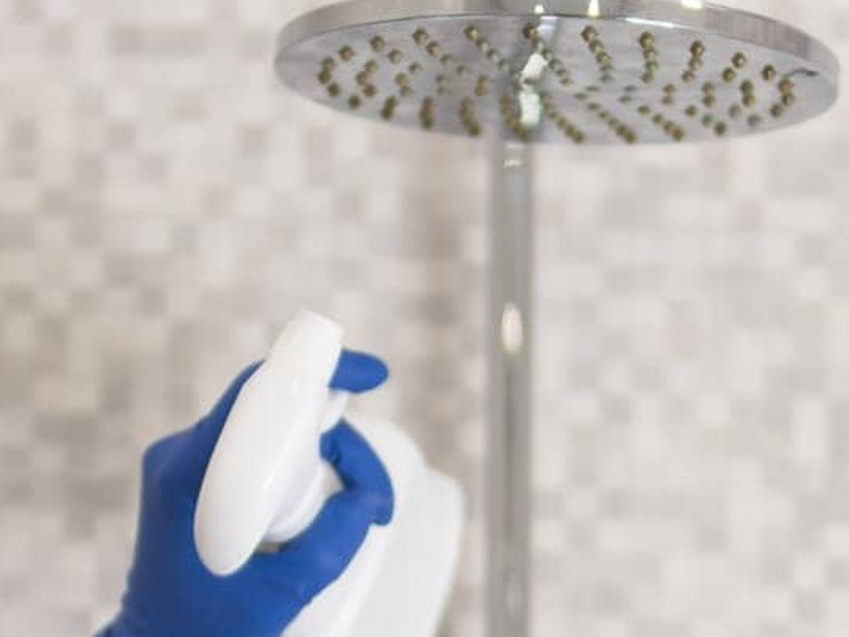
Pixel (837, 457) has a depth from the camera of 1.23 meters.
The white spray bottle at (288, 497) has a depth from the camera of 1.03 meters.
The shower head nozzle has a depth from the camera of 0.99 meters.
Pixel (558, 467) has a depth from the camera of 1.23 meters.
